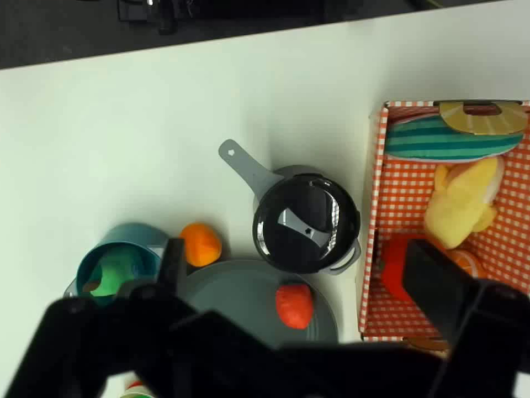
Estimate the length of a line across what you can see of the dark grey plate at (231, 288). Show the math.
Actual size ~ 20.7 cm
Opposite edges: (201, 269), (337, 337)
Size in pixels = sqrt((337 - 201)**2 + (337 - 269)**2) = 152 px
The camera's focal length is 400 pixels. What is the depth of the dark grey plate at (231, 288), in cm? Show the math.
Depth = focal length * actual size / size in pixels = 400 * 20.7 / 152 = 54.5 cm
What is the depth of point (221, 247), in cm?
52.3
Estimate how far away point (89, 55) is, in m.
1.284
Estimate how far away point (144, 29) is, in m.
1.262
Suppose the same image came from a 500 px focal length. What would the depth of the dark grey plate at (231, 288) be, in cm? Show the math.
Depth = focal length * actual size / size in pixels = 500 * 20.7 / 152 = 68.1 cm
